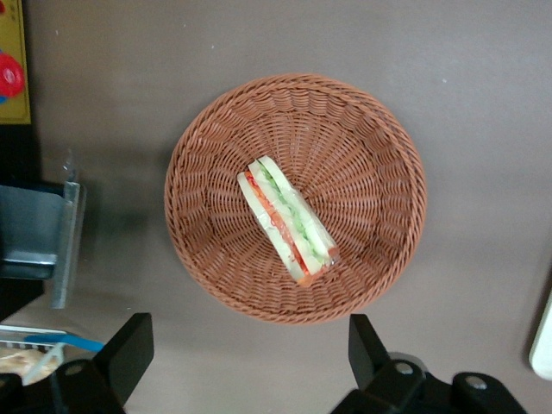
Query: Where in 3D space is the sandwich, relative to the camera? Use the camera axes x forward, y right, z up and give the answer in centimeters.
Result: (34.0, 1.0, -0.9)
